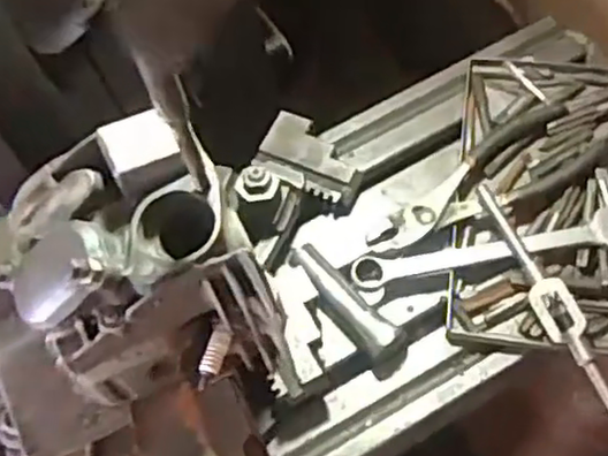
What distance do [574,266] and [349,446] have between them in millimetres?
206

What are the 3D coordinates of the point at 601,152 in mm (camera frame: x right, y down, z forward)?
(226, -57, 584)

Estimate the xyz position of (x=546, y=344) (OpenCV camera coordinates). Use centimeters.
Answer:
(16.8, 8.1, 52.8)

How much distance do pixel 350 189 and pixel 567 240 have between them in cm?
16.3

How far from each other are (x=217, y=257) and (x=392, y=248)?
24.9 centimetres

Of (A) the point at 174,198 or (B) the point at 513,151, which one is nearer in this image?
(A) the point at 174,198

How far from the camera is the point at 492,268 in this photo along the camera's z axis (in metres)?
0.559

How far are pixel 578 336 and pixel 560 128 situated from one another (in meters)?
0.180

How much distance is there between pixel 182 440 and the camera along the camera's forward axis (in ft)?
1.216

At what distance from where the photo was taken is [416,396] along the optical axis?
1.756 ft

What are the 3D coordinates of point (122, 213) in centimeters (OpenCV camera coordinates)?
(-8.1, -0.6, 35.1)

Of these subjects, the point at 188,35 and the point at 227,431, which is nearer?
the point at 188,35

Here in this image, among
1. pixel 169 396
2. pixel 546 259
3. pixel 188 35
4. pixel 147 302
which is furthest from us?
pixel 546 259

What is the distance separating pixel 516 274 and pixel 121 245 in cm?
31.4

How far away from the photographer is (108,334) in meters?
0.342

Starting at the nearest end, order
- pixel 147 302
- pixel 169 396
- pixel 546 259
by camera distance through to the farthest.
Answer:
pixel 147 302 → pixel 169 396 → pixel 546 259

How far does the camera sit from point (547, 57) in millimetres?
652

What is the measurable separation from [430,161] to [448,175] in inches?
0.78

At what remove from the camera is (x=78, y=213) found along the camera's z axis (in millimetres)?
351

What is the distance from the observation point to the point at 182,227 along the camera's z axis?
34.7cm

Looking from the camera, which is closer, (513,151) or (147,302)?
(147,302)

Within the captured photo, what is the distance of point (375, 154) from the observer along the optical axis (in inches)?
24.39

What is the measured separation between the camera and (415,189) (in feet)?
1.970
